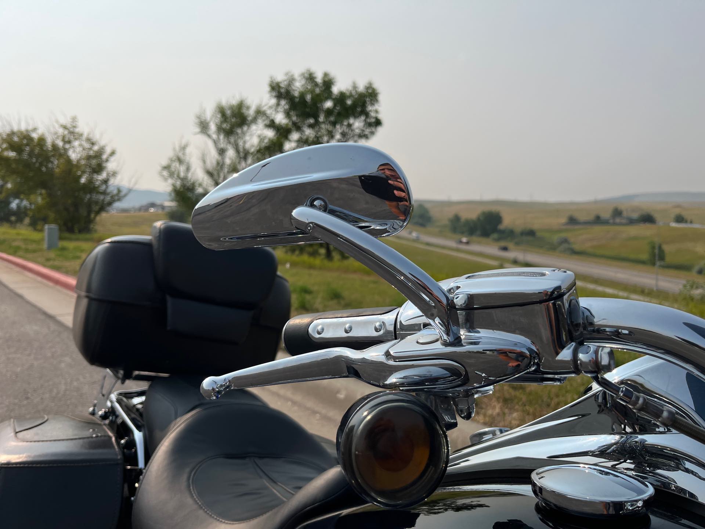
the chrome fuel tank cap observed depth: 0.65 m
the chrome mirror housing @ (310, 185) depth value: 0.67 m
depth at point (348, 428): 0.65 m
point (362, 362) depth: 0.67 m
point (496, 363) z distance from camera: 0.63 m
